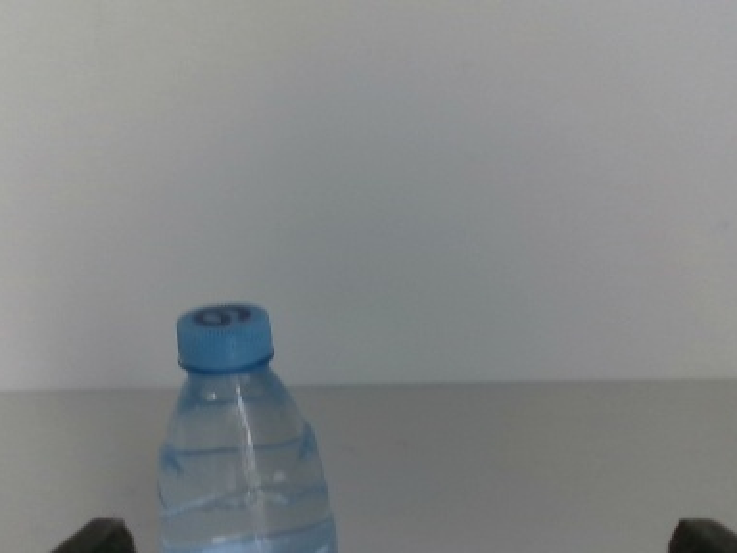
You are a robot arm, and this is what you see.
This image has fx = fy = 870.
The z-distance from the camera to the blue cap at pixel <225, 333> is 301 mm.
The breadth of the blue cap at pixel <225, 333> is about 33 mm.
